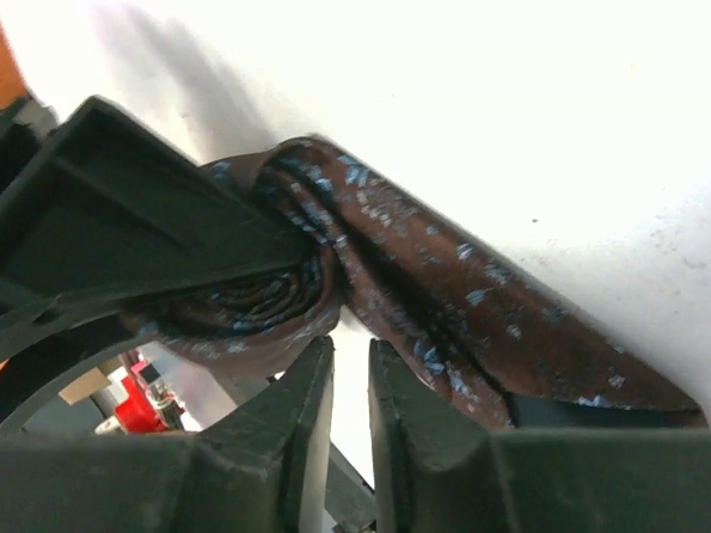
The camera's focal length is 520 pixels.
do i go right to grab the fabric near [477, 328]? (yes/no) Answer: yes
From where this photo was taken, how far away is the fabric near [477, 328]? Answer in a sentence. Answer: The depth of the fabric near [477, 328] is 13.7cm.
